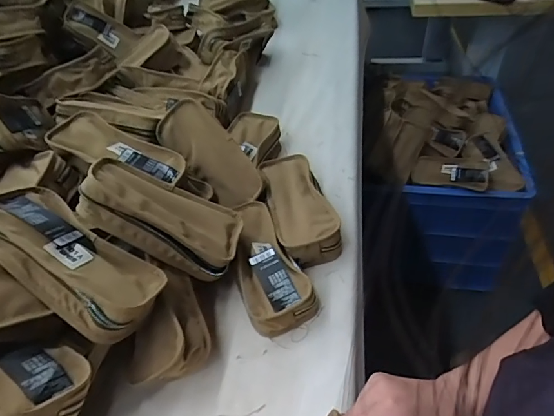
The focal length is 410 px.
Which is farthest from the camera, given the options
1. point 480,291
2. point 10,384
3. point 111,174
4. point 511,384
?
point 480,291

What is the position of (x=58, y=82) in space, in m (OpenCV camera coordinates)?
(-0.389, -0.224, 0.760)

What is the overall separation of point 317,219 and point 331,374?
0.666 ft

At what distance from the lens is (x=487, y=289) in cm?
130.6

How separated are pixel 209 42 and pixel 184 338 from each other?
70.2 cm

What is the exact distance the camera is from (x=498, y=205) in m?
1.061

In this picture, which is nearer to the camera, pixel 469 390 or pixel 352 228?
pixel 469 390

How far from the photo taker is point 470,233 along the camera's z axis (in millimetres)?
1156

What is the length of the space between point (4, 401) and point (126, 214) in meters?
0.207

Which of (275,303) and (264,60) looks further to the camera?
(264,60)

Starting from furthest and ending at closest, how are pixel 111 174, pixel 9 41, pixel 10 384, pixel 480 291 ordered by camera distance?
pixel 480 291
pixel 9 41
pixel 111 174
pixel 10 384

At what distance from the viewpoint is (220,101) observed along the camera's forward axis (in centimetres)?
77.9

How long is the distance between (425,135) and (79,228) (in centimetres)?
95.2

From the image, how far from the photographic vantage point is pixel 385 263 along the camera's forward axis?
4.171 ft

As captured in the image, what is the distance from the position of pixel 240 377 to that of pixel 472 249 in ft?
3.155

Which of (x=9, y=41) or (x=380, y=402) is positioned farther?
(x=9, y=41)

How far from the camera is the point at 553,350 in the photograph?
0.916 feet

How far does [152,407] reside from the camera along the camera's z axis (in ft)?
1.547

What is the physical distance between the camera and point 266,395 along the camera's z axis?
0.465 metres

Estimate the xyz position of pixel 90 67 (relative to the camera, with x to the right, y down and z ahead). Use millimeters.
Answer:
(-328, -248, 749)

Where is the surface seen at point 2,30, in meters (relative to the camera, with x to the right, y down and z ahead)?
(-0.523, -0.338, 0.818)

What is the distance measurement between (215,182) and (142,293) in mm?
244

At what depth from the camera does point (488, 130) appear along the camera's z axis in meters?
1.101
